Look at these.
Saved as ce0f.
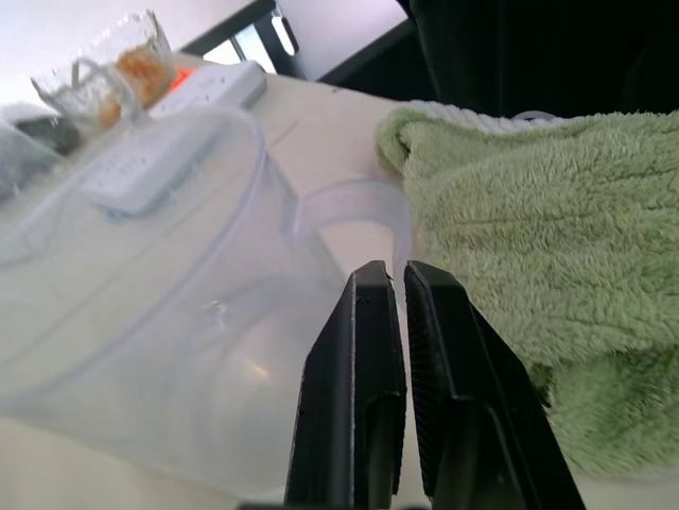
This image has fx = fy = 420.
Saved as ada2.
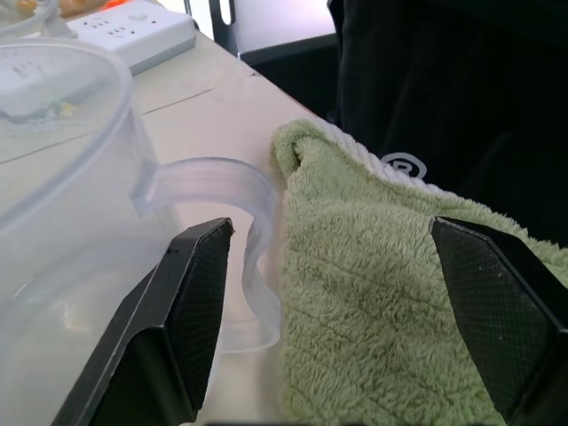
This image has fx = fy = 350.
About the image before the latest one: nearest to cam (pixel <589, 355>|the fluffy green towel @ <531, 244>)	pixel <589, 355>
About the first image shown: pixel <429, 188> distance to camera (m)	0.179
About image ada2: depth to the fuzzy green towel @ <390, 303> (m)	0.112
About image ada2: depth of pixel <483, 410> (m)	0.087
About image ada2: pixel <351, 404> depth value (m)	0.097
